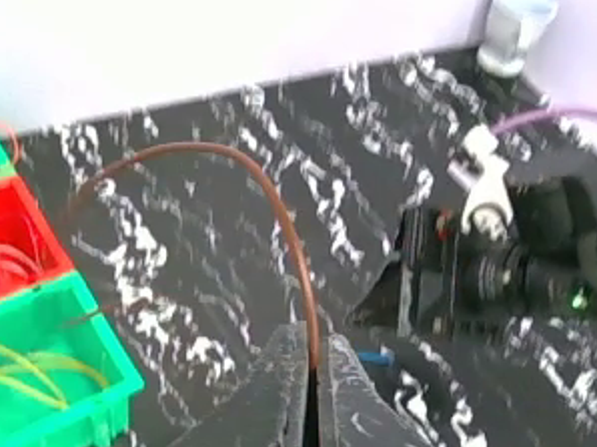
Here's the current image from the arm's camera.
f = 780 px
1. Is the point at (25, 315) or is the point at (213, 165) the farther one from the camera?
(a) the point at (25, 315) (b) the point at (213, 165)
(b) the point at (213, 165)
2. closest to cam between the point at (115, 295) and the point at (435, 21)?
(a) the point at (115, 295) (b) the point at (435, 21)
(a) the point at (115, 295)
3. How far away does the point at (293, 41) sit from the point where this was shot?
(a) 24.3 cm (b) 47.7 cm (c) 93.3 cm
(c) 93.3 cm
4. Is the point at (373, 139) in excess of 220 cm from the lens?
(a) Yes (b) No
(b) No
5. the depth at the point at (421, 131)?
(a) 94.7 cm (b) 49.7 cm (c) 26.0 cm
(a) 94.7 cm
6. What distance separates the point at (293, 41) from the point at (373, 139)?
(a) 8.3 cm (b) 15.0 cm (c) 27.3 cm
(b) 15.0 cm
